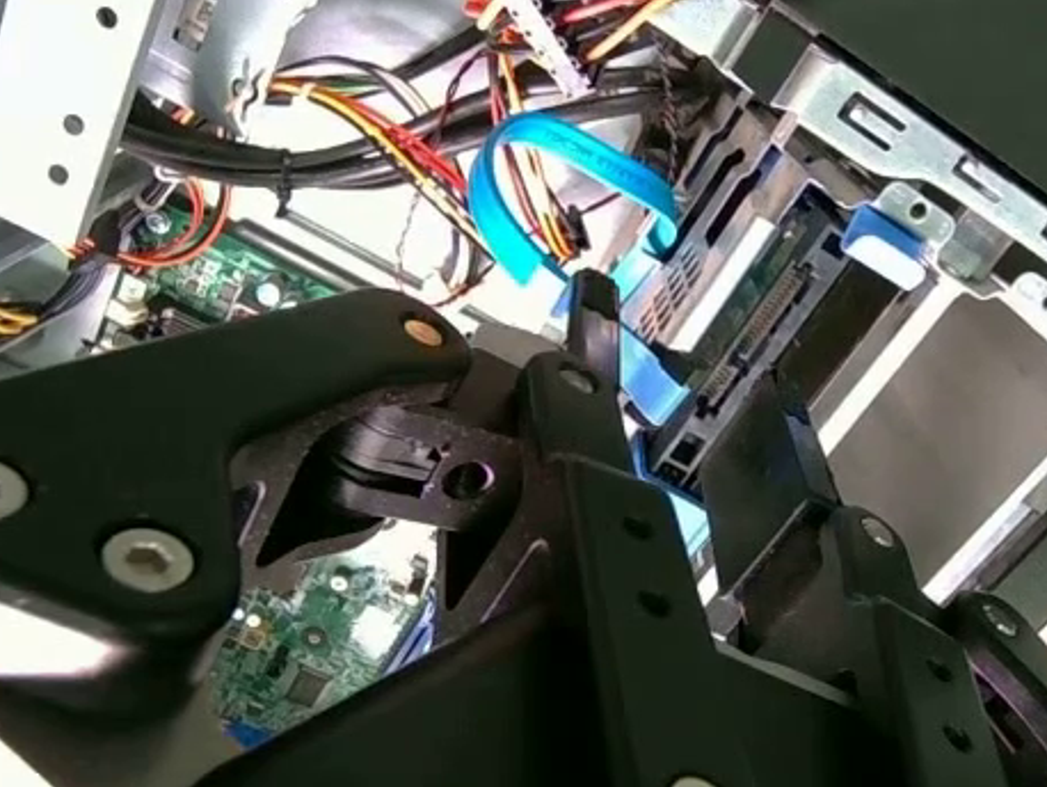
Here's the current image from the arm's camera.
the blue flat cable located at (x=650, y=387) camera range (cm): 15.0
